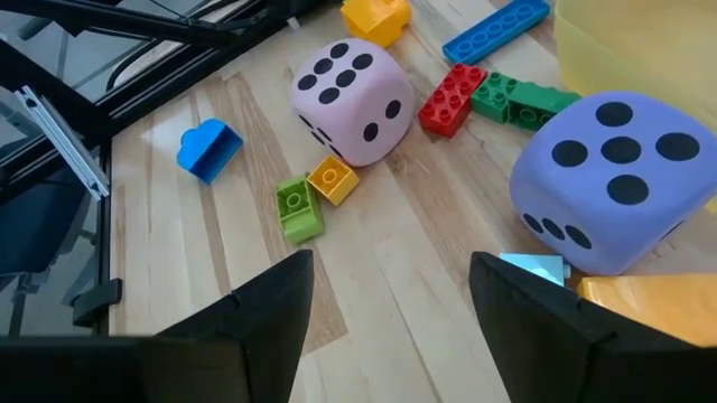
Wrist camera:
Between the orange-yellow block at (x=376, y=18) and the red block at (x=444, y=112), which is at greater depth?
orange-yellow block
Width of the red block at (x=444, y=112) please. Measure in inches. Number only.
1.3
Measure the red block at (x=444, y=112) for me, longest side. Measure in inches. Number only.
2.7
